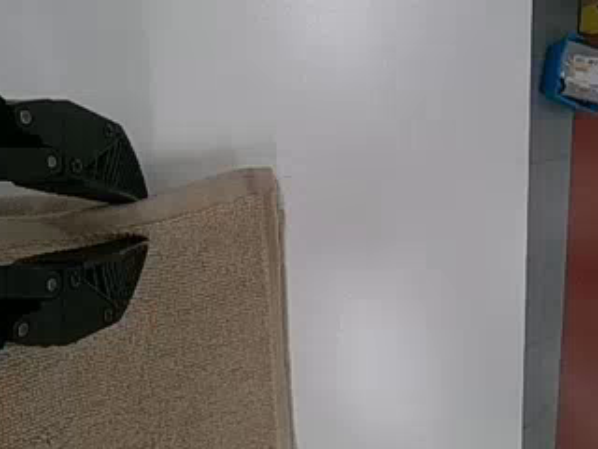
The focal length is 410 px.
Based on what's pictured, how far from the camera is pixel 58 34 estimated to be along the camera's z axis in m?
0.173

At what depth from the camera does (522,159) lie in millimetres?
334

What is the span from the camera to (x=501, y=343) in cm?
36.4

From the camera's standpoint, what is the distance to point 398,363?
307mm

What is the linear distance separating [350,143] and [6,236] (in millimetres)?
189

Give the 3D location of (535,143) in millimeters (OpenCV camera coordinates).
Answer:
(945, -326, 1643)

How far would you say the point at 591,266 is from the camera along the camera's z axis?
1990 mm

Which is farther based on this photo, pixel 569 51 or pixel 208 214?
pixel 569 51

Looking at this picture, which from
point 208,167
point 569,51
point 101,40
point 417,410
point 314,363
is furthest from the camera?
point 569,51

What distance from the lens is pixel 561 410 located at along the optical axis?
6.794 ft

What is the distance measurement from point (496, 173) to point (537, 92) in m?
1.573

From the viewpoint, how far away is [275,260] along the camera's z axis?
0.782 ft

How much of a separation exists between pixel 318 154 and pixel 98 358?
164 millimetres

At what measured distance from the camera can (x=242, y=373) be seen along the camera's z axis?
241 mm

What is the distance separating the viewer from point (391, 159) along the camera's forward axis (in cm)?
27.2

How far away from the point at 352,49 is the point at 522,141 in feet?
0.576

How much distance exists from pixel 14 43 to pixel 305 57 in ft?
0.464

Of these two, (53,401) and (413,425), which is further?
(413,425)

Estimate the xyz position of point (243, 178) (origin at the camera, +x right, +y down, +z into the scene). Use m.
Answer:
(-0.030, -0.025, 0.221)

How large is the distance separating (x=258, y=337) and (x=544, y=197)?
1.828 m

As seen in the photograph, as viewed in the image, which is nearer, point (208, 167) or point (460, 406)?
point (208, 167)

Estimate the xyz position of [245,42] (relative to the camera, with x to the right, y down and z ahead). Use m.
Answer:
(-0.028, -0.097, 0.212)

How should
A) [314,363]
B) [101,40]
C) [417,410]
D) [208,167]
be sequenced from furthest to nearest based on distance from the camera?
[417,410], [314,363], [208,167], [101,40]
